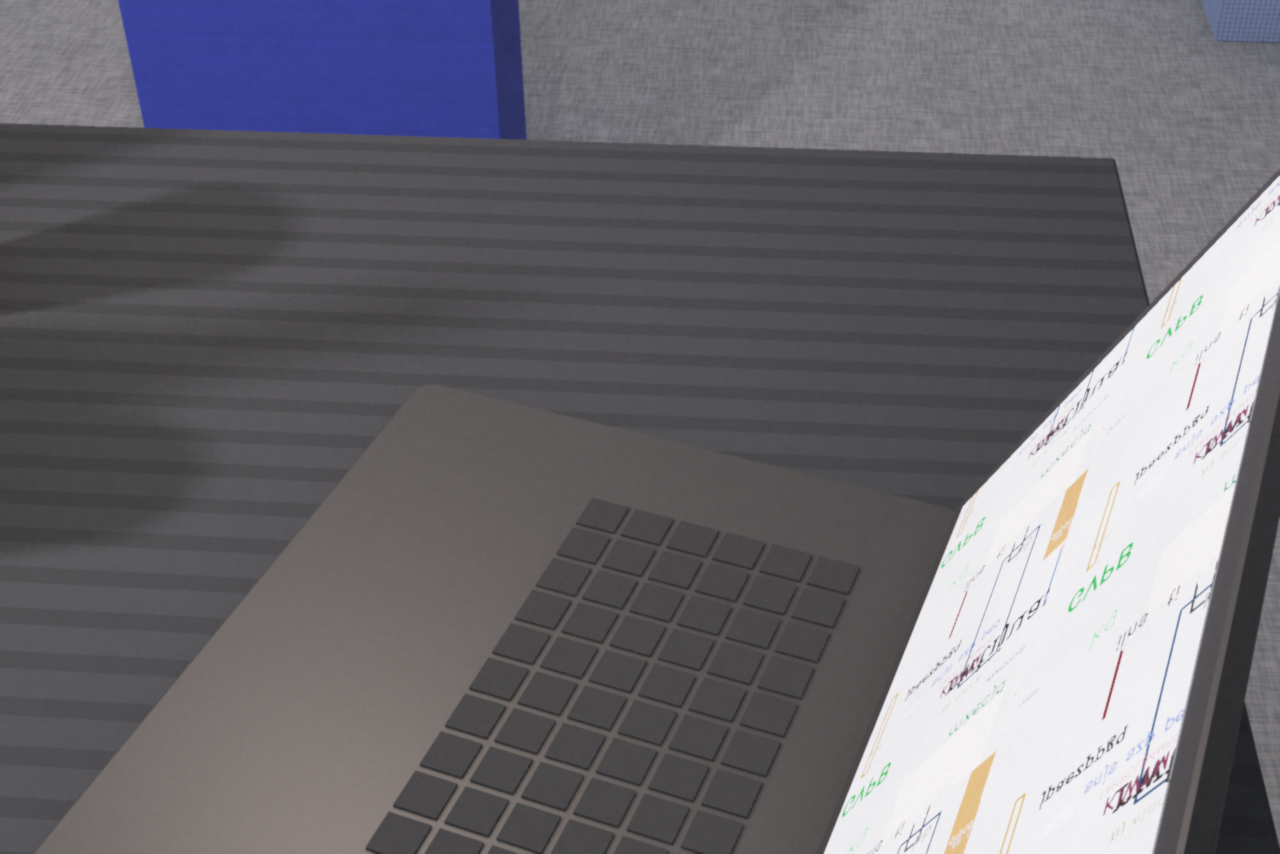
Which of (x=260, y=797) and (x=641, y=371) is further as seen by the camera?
(x=641, y=371)

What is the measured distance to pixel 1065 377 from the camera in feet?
2.632

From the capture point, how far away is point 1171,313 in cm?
59.3

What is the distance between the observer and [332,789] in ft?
1.991

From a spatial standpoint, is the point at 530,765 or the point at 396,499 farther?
the point at 396,499

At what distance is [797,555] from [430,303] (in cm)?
25.1

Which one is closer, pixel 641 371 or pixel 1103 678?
pixel 1103 678

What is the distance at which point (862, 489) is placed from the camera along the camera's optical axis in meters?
0.725

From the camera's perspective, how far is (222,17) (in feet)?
6.966

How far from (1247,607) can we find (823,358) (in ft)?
1.413

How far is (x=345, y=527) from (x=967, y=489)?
0.253m

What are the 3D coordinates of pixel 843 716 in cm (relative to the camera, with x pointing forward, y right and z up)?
(63.0, 7.1, -10.1)

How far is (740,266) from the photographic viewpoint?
0.876m

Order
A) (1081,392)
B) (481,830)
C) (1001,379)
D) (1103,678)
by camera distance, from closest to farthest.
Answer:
(1103,678)
(481,830)
(1081,392)
(1001,379)

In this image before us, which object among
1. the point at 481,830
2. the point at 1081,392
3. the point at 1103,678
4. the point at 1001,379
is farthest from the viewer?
the point at 1001,379

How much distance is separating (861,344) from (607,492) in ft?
0.536

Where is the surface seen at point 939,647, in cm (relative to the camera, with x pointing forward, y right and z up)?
(60.0, 10.0, -7.3)

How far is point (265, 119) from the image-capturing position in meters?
2.204

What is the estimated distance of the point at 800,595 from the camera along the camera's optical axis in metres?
0.678

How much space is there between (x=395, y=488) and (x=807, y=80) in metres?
2.265

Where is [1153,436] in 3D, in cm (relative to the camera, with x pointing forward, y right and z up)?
(52.4, 14.9, -0.3)

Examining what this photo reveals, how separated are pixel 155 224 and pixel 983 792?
0.591 metres

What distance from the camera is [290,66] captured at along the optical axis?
7.073 feet
